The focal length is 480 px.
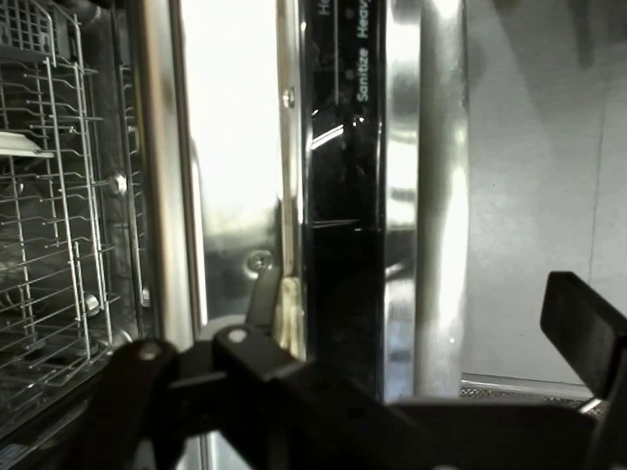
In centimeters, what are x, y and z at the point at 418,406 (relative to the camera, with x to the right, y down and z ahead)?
(2.1, 3.4, 9.5)

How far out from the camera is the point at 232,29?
161 mm

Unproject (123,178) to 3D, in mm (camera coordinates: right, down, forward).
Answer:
(-290, -87, 742)

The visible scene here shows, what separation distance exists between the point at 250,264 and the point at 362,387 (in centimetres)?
6.4

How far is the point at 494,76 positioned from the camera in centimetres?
80.2

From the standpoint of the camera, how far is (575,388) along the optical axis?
33.72 inches

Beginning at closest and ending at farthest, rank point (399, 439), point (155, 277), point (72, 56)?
point (399, 439)
point (155, 277)
point (72, 56)

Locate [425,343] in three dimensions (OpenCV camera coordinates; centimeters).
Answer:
(4.9, 4.7, 20.8)

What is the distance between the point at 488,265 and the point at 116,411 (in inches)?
33.63

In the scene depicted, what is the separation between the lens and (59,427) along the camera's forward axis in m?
0.632

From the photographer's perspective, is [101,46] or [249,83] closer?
[249,83]

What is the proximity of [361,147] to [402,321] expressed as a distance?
7.1cm

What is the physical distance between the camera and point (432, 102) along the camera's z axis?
194 millimetres

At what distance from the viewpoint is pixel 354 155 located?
0.553 ft

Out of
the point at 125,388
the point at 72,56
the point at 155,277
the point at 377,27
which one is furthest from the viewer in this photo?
the point at 72,56

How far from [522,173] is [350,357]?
0.742 meters

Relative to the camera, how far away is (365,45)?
16.1 cm

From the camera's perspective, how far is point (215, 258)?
174 mm

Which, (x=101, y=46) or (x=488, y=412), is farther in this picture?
(x=101, y=46)

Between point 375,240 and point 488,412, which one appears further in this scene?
point 375,240

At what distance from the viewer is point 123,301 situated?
777 mm

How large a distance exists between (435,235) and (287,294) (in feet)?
0.238

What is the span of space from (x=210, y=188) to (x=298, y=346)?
0.214 ft
